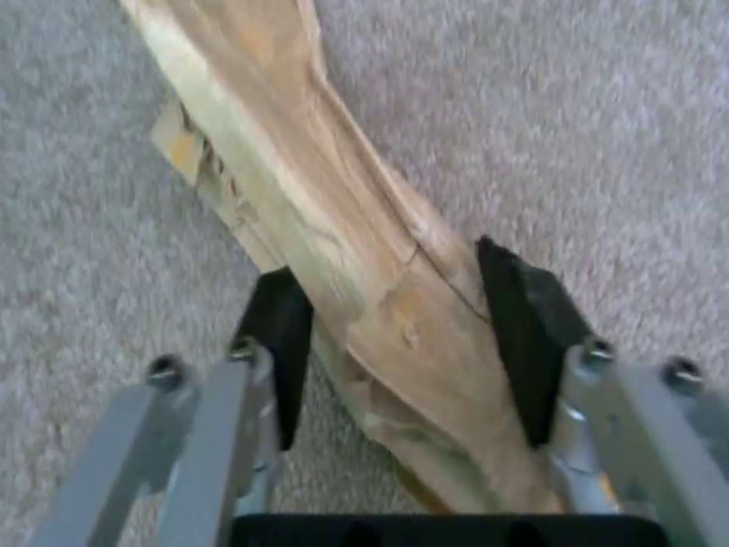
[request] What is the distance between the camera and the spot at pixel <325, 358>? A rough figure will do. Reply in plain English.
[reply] It's roughly 12 centimetres from the lens.
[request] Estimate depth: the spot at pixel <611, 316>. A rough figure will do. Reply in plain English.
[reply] That's 14 centimetres.
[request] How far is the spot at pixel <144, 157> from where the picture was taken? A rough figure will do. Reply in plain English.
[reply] Approximately 14 centimetres.
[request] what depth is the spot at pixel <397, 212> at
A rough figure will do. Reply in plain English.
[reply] Looks like 11 centimetres.
